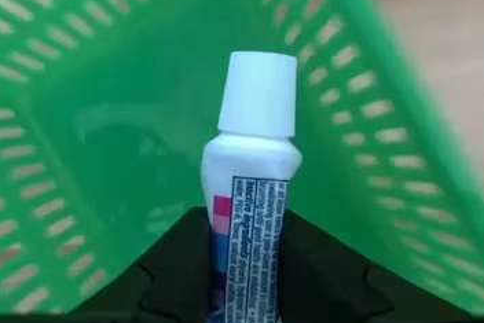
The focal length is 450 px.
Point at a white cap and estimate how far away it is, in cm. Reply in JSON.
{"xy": [261, 73], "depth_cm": 9.5}
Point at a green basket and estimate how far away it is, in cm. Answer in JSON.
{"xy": [29, 83], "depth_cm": 15.3}
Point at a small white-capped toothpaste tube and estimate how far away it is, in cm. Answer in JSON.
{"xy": [249, 157], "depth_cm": 9.4}
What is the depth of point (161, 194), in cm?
15.5
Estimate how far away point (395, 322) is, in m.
0.055
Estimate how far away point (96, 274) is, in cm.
15.8
